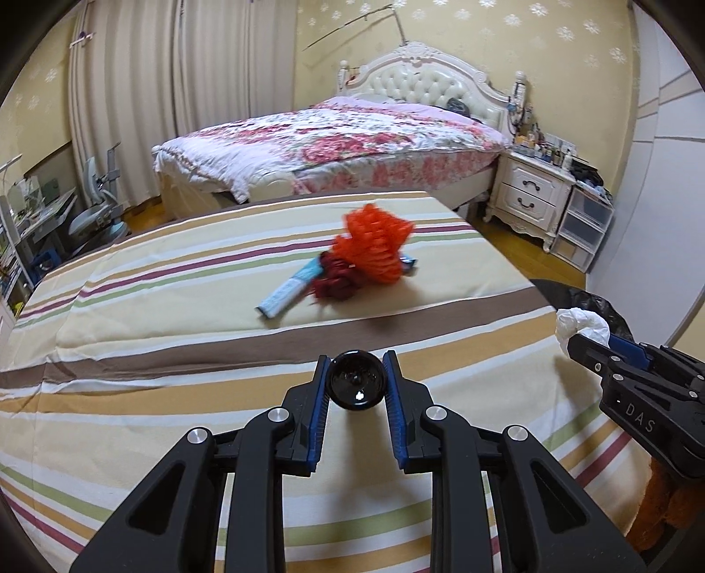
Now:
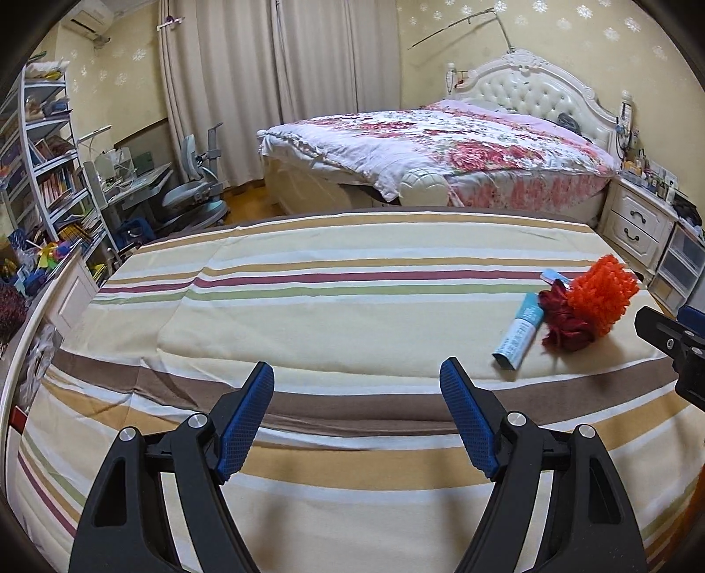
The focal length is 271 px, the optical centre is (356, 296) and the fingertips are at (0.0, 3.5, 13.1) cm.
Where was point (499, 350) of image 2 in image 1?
[259, 304]
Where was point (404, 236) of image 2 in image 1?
[228, 229]
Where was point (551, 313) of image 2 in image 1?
[326, 269]
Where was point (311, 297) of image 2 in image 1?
[148, 289]
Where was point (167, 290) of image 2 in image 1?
[63, 304]
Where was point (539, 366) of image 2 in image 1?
[304, 314]
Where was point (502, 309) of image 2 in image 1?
[285, 273]
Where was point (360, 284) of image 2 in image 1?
[182, 274]
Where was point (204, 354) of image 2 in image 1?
[82, 343]
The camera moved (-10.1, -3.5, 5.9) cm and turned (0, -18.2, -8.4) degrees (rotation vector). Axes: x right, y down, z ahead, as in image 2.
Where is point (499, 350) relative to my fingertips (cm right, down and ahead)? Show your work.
In image 1: (259, 304)
Lens distortion: too large to triangulate
Estimated depth ≈ 15.7 cm
Right of the camera ≈ 9.4 cm
Down from the camera ≈ 3.5 cm
From the fingertips = (right, down, depth) - fingertips = (9.4, 3.5, 15.7) - (0.0, 3.5, 13.1) = (9.4, 0.0, 2.6) cm
Is that point where the fingertips would close? no
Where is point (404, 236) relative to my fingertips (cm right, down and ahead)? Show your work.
In image 1: (228, 229)
Lens distortion: too large to triangulate
Estimated depth ≈ 28.8 cm
Right of the camera ≈ 5.3 cm
Down from the camera ≈ -6.6 cm
From the fingertips = (right, down, depth) - fingertips = (5.3, -6.6, 28.8) - (0.0, 3.5, 13.1) = (5.3, -10.1, 15.7) cm
Is that point where the fingertips would close? no
